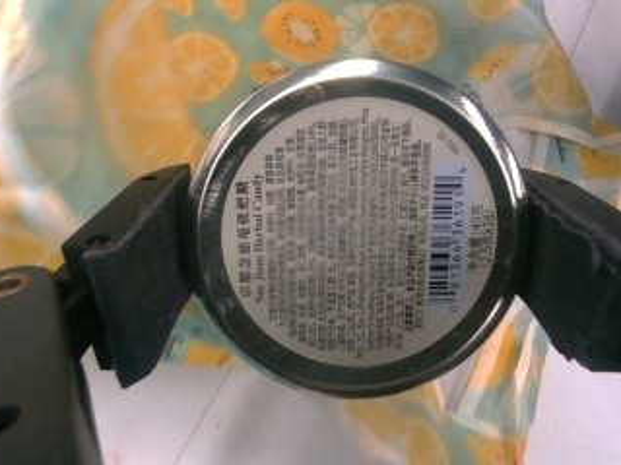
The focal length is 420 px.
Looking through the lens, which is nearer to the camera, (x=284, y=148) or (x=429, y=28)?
(x=284, y=148)

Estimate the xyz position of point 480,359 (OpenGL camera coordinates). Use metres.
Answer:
(0.086, -0.065, -0.211)

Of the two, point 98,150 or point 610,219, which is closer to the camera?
point 610,219

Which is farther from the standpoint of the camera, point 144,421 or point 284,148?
point 144,421

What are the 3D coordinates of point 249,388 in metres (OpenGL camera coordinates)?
(-0.029, -0.073, -0.197)

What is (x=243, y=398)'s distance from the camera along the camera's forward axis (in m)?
0.195

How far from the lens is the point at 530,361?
21.4 centimetres

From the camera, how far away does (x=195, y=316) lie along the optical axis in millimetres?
202

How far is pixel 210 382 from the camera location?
0.643 feet

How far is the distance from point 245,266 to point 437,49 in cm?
24.6

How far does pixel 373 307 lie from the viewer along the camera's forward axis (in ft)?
0.253

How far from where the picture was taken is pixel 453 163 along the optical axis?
7.3 centimetres

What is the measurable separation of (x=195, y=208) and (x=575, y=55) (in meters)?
0.309

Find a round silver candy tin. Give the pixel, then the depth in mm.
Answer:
(356, 225), 75 mm

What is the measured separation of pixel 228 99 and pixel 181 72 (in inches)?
1.27

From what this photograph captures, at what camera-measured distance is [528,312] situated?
0.218 meters

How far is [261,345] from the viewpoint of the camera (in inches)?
3.10

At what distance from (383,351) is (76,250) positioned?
54 millimetres
